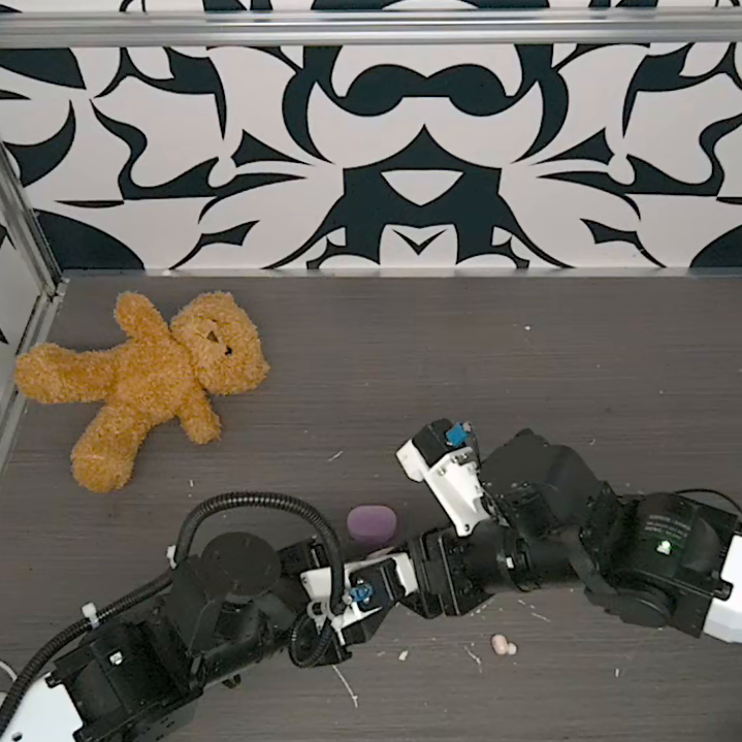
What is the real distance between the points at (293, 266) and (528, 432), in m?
0.794
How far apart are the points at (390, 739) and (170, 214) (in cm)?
79.9
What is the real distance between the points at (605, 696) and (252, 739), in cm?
38.0
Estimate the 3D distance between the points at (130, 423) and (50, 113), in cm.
43.6
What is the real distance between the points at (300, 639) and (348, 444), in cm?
44.8
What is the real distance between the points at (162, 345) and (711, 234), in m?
0.848
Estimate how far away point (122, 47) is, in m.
0.989
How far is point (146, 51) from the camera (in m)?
0.991
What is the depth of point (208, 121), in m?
1.072
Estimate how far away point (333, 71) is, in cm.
102.7
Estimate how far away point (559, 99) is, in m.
1.065
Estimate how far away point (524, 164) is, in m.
1.143
